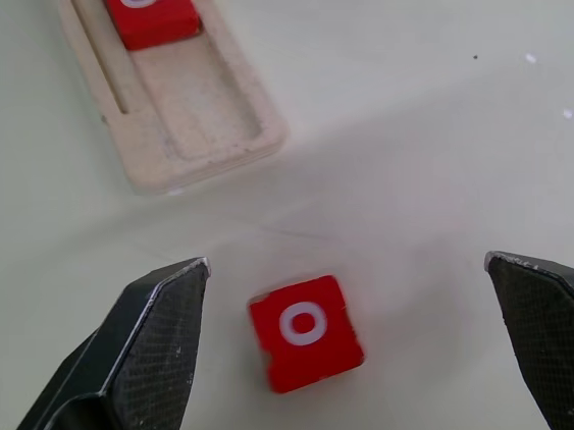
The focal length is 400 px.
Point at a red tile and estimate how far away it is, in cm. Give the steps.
Position in the image: (151, 19)
Opposite edges: (114, 25), (201, 25)
Size in the image = 201 - 114 = 87 px
True size: about 3.4 cm
Distance = focal length * true size / size in the image = 400 * 3.4 / 87 = 15.6 cm
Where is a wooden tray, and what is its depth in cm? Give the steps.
Position in the image: (187, 112)
Opposite edges: (98, 106), (238, 44)
Size in the image = sqrt((238 - 98)^2 + (106 - 44)^2) = 153 px
True size: about 6.3 cm
Distance = focal length * true size / size in the image = 400 * 6.3 / 153 = 16.5 cm
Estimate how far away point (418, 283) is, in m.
0.14
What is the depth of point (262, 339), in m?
0.12
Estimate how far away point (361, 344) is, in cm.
13.1
